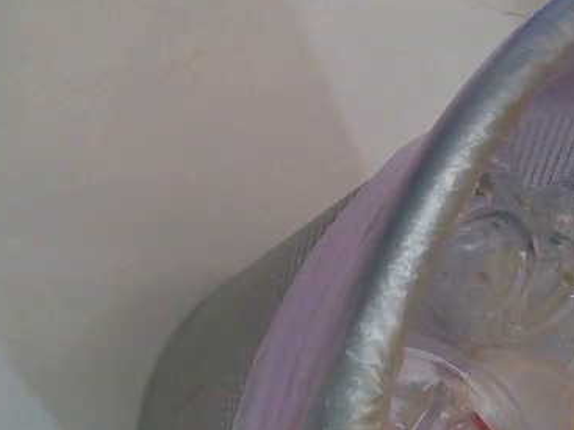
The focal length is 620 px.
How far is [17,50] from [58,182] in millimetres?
76

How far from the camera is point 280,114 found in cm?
39.3

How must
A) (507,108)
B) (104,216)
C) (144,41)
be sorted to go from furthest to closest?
(144,41) → (104,216) → (507,108)

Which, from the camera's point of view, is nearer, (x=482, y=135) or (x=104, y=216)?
(x=482, y=135)

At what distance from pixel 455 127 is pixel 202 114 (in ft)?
0.975

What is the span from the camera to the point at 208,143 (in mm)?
369

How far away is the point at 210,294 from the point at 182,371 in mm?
45

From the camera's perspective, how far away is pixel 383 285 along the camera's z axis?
3.01 inches

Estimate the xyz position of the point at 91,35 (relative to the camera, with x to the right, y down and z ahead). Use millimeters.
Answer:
(-112, -103, 356)

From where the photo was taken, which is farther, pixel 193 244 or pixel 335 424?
pixel 193 244

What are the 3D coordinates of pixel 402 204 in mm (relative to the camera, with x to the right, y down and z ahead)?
(16, -1, 84)

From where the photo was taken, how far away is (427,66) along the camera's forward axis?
0.451 m

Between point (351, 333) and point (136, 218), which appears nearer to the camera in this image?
point (351, 333)

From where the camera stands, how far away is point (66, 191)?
0.330 m

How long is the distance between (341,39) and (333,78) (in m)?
0.031

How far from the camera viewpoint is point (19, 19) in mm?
341

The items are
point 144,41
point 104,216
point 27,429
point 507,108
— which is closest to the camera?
point 507,108

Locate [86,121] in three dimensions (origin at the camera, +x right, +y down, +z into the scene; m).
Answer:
(-0.111, -0.052, 0.343)

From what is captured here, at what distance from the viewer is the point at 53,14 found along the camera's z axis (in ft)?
1.147

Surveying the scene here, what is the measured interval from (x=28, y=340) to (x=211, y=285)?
10.1cm

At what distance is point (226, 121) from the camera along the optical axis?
377 millimetres

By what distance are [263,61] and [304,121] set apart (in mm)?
46

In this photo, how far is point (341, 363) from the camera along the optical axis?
7.3 centimetres
